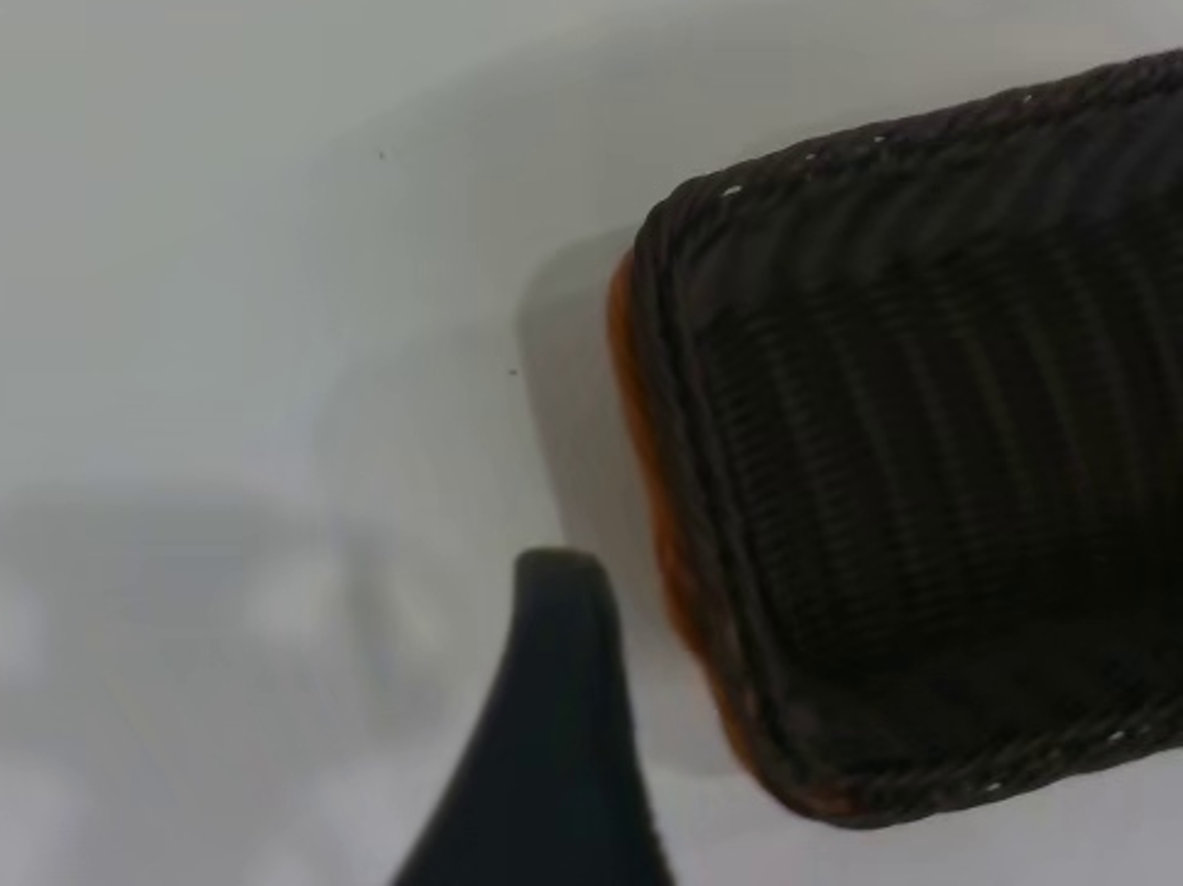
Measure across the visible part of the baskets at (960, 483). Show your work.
Actual span ≈ 20.1 cm
Edge pixels: (880, 123), (1028, 789)
Apparent span = √((1028 − 880)² + (789 − 123)²) = 682 px
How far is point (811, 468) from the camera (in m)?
0.529
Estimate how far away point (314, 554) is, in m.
0.570
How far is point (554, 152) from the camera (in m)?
0.608
